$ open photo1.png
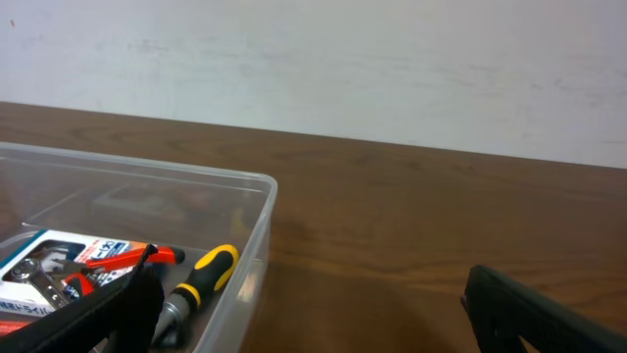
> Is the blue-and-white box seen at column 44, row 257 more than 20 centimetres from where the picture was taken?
Yep.
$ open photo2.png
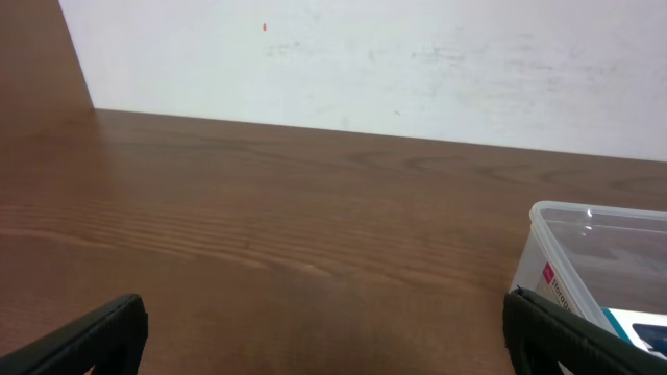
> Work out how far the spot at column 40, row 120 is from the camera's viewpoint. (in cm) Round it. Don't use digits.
Fifty-five centimetres.
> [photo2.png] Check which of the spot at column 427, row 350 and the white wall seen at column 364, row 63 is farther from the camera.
The white wall seen at column 364, row 63.
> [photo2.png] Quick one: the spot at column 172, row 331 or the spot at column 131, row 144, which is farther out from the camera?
The spot at column 131, row 144.
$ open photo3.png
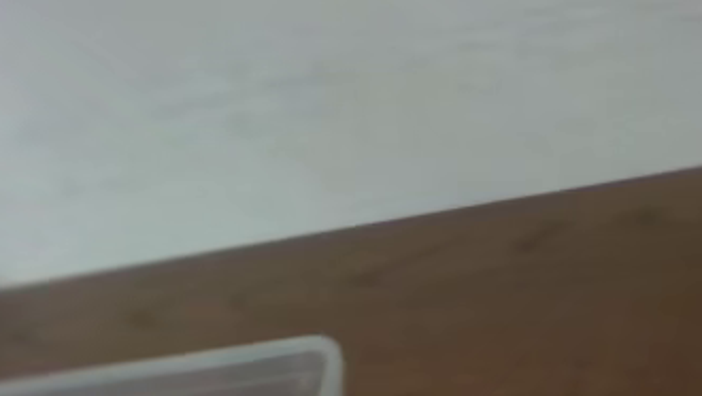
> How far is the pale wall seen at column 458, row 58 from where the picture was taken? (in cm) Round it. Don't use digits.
Fifty-seven centimetres.
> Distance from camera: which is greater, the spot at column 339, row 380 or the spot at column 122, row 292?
The spot at column 122, row 292.
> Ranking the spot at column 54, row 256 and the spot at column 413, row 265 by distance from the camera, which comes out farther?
The spot at column 54, row 256.
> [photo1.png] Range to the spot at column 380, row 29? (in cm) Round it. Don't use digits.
Fifty-two centimetres.
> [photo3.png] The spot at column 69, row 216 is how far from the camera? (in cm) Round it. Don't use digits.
Seventy centimetres.
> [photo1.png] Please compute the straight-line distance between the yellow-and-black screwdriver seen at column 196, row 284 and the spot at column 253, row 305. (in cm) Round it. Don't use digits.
Five centimetres.
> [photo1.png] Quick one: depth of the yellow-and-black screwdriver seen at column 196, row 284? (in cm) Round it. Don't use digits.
Twenty-seven centimetres.
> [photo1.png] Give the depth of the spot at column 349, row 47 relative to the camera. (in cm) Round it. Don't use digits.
Fifty-four centimetres.
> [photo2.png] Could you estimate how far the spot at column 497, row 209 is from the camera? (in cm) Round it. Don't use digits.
Forty-four centimetres.
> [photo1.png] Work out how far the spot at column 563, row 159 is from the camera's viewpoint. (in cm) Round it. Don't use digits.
Fifty-seven centimetres.
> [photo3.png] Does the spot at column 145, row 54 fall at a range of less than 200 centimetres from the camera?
Yep.
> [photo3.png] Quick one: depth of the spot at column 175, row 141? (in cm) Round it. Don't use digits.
Sixty-five centimetres.
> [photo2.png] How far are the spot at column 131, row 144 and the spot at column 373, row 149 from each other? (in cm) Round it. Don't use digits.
Thirty-nine centimetres.
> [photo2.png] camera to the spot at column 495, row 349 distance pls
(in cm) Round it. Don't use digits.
Twenty-seven centimetres.
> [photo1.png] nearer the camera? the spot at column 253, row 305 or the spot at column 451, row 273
The spot at column 253, row 305.
